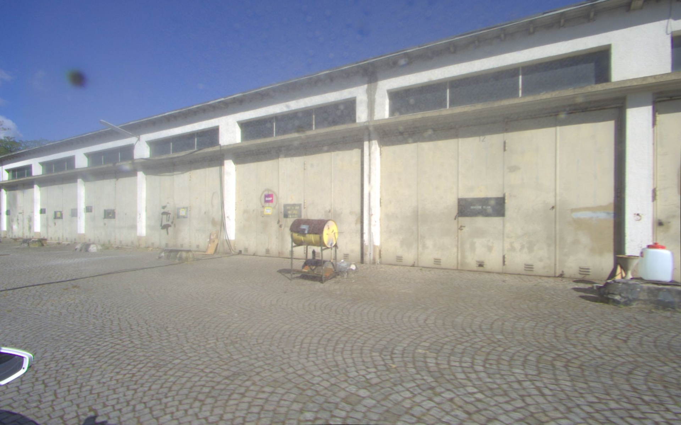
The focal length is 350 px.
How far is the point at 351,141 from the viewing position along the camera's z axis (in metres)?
10.5

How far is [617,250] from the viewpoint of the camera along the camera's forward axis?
723 centimetres

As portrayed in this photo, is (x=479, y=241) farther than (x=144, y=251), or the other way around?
(x=144, y=251)

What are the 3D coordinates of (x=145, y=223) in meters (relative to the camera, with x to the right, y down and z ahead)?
(-9.16, 0.21, 16.31)

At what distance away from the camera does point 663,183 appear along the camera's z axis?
6884mm

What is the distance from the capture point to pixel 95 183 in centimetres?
1884

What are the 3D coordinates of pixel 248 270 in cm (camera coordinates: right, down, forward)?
(-248, 134, 931)

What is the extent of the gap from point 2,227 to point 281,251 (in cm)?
2754

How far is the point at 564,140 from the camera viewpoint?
25.4 ft

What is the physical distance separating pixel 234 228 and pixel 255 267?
3.88 m

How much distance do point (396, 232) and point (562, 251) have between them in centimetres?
394

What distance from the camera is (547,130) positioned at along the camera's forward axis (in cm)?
790

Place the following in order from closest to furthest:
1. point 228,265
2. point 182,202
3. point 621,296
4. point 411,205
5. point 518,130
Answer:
point 621,296 → point 518,130 → point 411,205 → point 228,265 → point 182,202

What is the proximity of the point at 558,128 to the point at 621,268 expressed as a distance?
124 inches

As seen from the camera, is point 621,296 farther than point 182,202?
No

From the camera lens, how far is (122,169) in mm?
17451

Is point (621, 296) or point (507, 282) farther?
point (507, 282)

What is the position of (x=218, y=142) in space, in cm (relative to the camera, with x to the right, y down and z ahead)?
(-485, -293, 1383)

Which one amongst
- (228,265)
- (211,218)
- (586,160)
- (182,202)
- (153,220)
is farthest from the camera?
(153,220)

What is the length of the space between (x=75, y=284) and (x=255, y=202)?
20.2 feet

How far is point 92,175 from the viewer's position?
62.5 feet

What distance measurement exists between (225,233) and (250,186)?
2016 mm

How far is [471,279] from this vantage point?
7824mm
